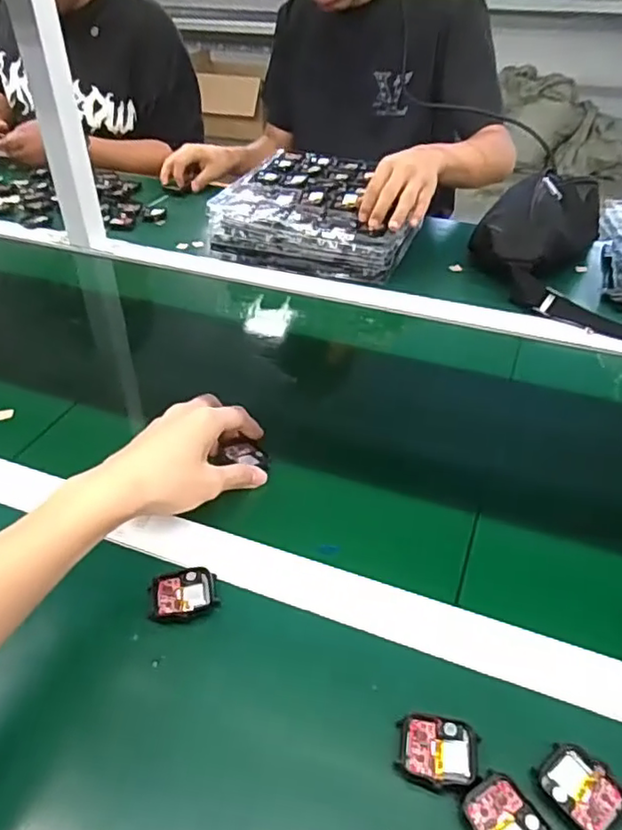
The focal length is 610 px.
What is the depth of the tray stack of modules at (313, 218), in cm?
92.9
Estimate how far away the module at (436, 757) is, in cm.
35.5
